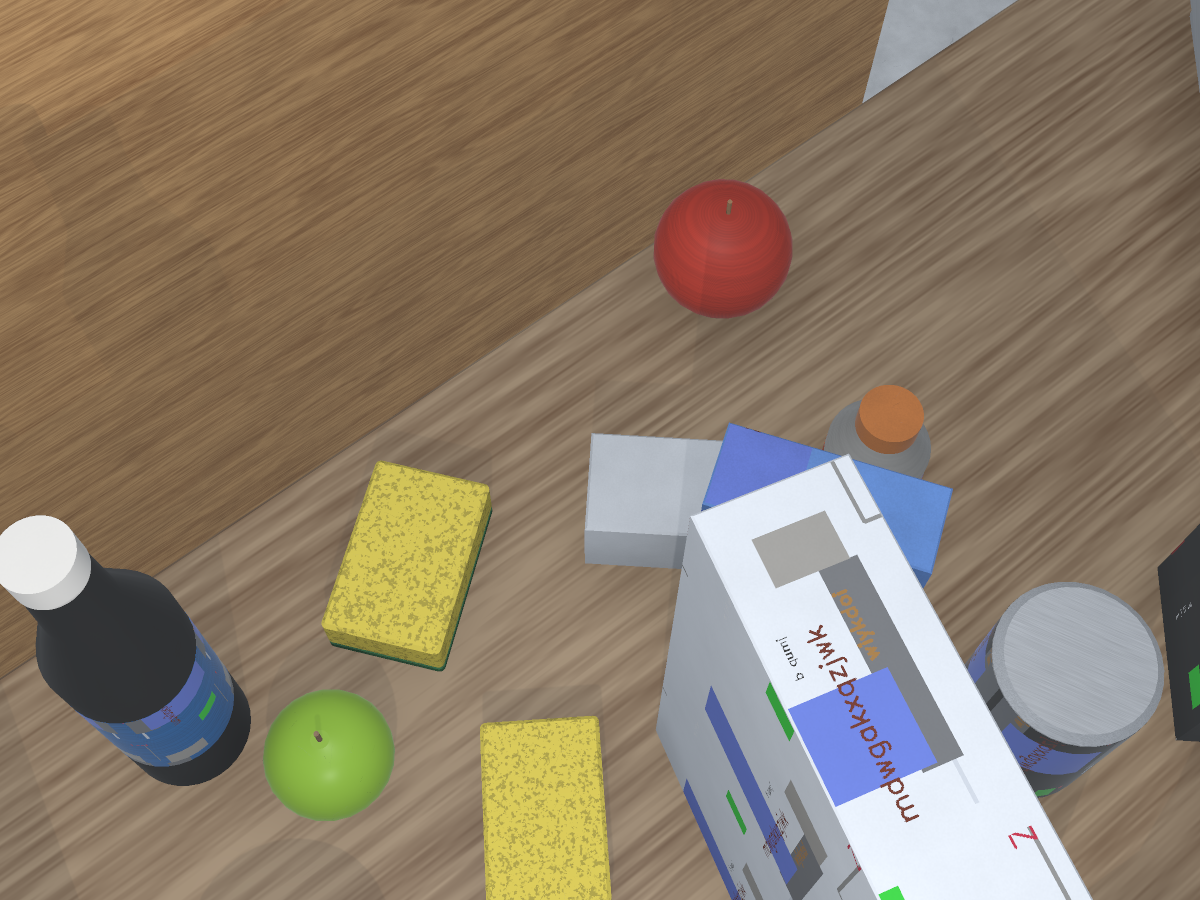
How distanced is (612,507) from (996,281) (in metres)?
0.28

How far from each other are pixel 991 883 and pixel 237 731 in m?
0.40

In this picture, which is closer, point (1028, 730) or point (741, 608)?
point (741, 608)

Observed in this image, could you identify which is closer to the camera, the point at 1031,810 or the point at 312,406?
the point at 1031,810

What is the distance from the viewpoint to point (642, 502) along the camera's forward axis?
0.74m

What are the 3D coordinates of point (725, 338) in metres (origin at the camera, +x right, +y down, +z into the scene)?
(0.070, -0.062, 0.836)

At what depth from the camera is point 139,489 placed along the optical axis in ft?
4.40

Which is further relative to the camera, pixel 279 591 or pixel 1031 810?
pixel 279 591

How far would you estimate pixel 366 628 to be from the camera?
0.73 meters

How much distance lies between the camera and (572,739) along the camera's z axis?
70.9 cm

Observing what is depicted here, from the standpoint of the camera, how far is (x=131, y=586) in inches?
23.30

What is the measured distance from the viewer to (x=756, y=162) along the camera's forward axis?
1.67 metres

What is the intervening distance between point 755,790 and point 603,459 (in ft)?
0.78

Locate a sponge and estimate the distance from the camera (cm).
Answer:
[408, 566], 74.2 cm

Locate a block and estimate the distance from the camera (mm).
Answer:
[644, 497], 742 mm

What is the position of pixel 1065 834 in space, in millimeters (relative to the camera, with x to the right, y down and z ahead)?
(224, 185, 719)

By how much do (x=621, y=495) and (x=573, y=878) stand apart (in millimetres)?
185

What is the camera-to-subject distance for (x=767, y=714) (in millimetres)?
491

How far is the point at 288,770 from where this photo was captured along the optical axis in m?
0.68
